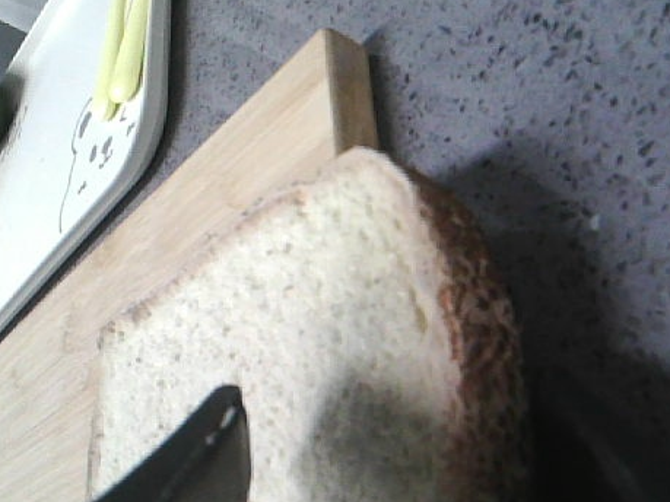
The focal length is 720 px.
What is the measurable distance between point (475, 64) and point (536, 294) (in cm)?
6.5

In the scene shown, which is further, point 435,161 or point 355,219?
point 435,161

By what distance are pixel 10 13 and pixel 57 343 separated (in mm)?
424

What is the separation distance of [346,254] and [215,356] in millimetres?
47

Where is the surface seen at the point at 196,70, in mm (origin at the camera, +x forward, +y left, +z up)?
(326, 62, 81)

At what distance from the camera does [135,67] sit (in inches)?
14.54

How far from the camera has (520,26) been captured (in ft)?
0.552

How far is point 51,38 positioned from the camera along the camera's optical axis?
0.560m

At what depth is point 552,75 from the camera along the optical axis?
156 mm

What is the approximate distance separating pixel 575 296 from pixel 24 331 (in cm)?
29.0

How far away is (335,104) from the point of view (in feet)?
0.630

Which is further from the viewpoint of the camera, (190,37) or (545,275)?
(190,37)

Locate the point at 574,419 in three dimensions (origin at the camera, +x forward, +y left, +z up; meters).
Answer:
(0.095, -0.032, -0.023)

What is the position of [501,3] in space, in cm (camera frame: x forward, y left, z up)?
(17.6, -4.1, 6.2)

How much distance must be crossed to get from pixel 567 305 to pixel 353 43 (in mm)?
111

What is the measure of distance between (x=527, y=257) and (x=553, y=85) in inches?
1.55

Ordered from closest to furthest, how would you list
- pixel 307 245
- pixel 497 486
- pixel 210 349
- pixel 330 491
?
1. pixel 497 486
2. pixel 330 491
3. pixel 307 245
4. pixel 210 349

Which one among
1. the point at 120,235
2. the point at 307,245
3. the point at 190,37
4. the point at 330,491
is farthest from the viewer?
the point at 190,37

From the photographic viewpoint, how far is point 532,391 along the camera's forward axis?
0.111 metres

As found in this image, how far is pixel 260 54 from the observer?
277mm

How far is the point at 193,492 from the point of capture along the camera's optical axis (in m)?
0.088

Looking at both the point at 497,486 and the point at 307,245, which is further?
the point at 307,245

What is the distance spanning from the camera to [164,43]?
34.2 cm
